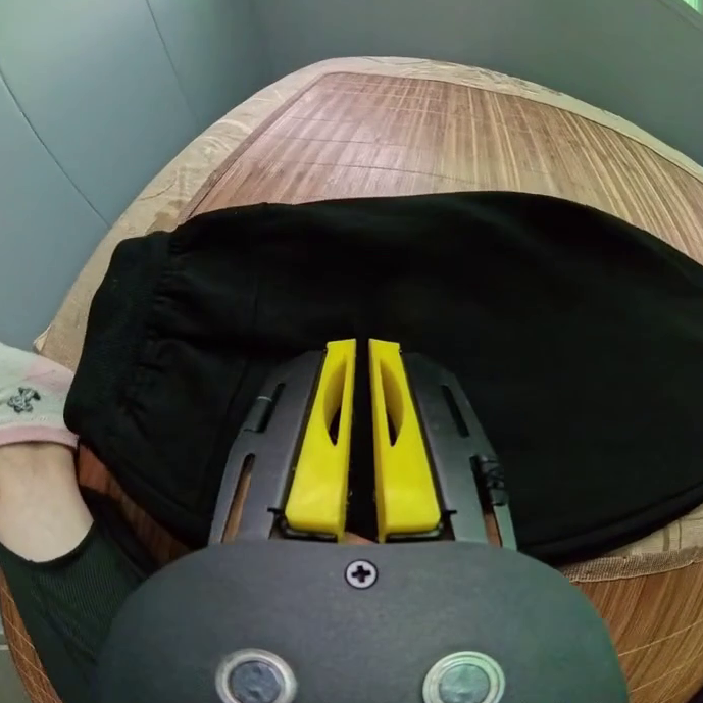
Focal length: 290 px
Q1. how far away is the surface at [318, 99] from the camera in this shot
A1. 420 mm

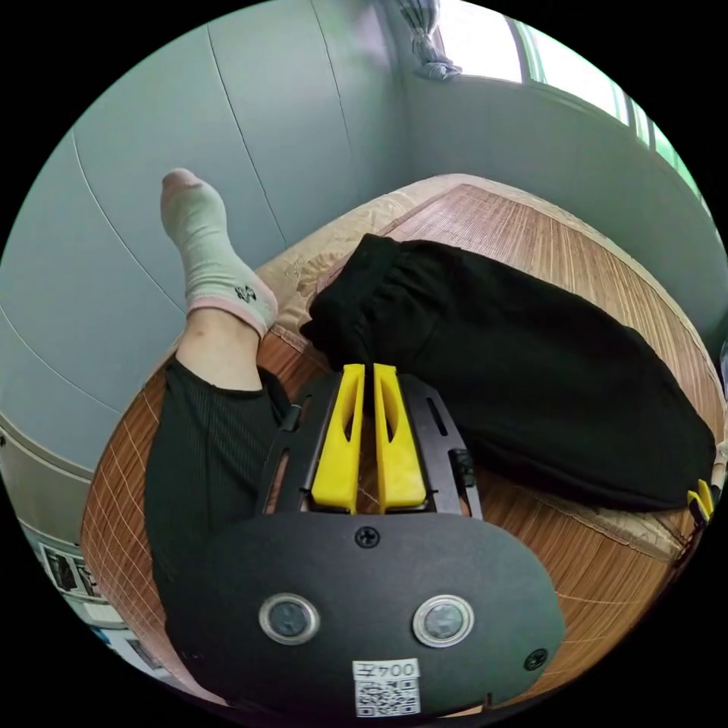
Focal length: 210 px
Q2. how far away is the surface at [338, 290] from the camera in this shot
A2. 234 mm

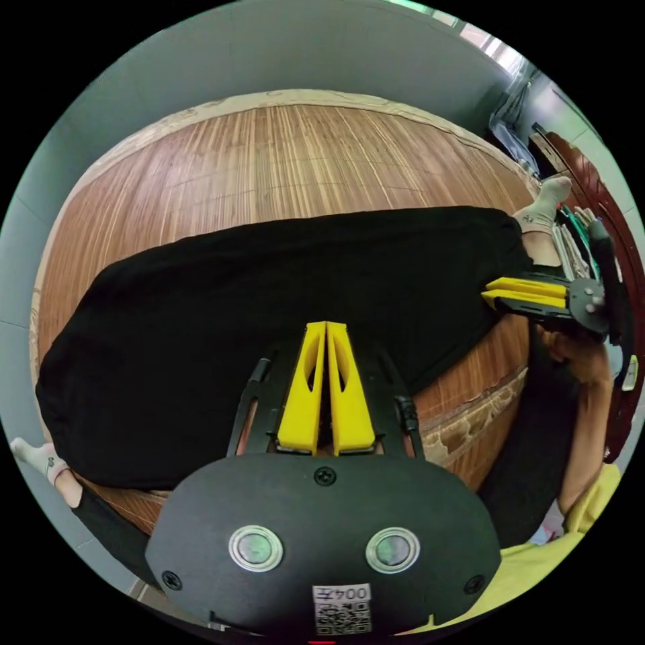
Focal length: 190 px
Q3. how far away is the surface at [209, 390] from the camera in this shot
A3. 174 mm

